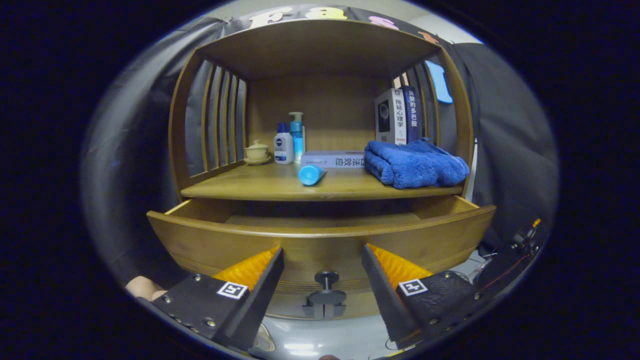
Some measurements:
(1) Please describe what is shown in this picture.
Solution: A two-jawed gripper faces a wooden cabinet with an open drawer, above which a shelf holds books, bottles, a small lidded cup, a blue tube and a blue towel.
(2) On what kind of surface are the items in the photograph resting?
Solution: A wooden shelf
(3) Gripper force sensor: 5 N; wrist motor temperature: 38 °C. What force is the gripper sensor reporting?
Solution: 5 N
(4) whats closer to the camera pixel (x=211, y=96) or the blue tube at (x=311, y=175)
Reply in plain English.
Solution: The blue tube at (x=311, y=175) is closer to the camera.
